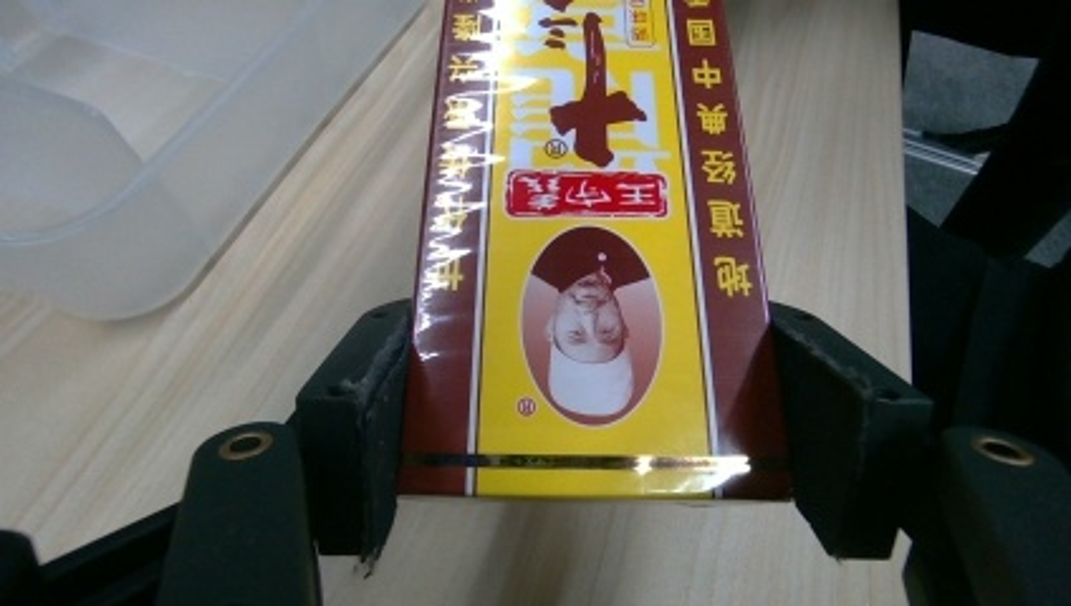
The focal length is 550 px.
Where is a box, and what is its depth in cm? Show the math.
Pixel: (592, 382)
Edges: (420, 248), (756, 248)
Apparent size = 756 - 420 = 336 px
Physical size ≈ 5.6 cm
Depth = focal length · physical size / apparent size = 550 · 5.6 / 336 = 9.2 cm
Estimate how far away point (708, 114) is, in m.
0.101
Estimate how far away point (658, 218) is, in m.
0.094
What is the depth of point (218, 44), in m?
0.236
